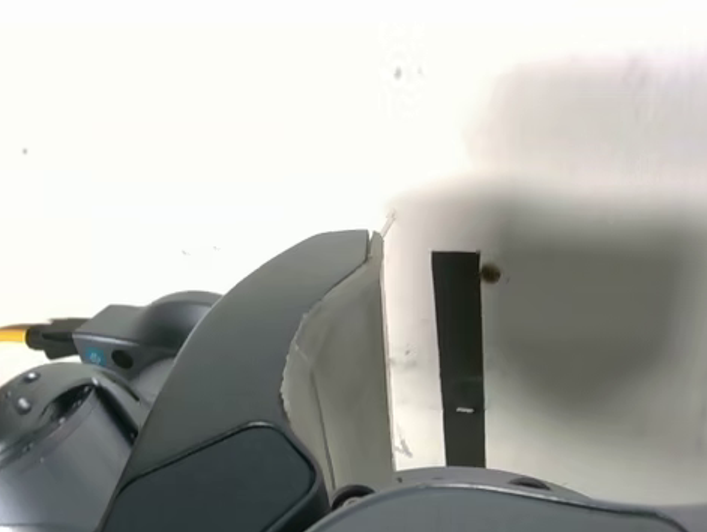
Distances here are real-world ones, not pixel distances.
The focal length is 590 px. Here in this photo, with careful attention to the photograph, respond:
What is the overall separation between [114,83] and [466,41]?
0.481 feet

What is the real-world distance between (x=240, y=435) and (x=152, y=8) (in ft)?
0.690

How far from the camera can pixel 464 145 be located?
221 mm

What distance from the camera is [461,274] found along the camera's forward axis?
9.60 inches

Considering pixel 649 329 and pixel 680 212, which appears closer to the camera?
pixel 680 212

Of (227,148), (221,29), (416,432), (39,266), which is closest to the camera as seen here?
(221,29)

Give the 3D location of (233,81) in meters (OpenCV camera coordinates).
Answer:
(-0.047, -0.073, 0.237)

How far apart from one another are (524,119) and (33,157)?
0.222 metres

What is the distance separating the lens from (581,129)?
0.207 metres

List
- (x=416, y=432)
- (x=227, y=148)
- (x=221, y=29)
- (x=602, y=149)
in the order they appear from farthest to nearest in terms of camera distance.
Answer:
(x=416, y=432)
(x=227, y=148)
(x=221, y=29)
(x=602, y=149)

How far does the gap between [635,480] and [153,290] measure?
0.816ft

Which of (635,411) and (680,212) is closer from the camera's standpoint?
(680,212)

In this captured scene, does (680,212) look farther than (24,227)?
No

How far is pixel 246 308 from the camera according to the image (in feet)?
0.311

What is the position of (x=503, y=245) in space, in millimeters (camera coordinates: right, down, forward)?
(60, -8, 234)

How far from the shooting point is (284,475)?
6.7cm

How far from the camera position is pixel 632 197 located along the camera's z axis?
21.2cm

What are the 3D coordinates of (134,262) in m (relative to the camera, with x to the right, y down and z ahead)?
(-0.107, -0.002, 0.290)

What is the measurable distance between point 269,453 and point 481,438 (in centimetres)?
22.8

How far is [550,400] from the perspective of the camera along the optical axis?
0.846 feet

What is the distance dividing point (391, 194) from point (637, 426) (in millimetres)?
149

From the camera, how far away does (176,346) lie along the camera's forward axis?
0.897 feet

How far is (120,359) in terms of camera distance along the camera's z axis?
0.282 metres
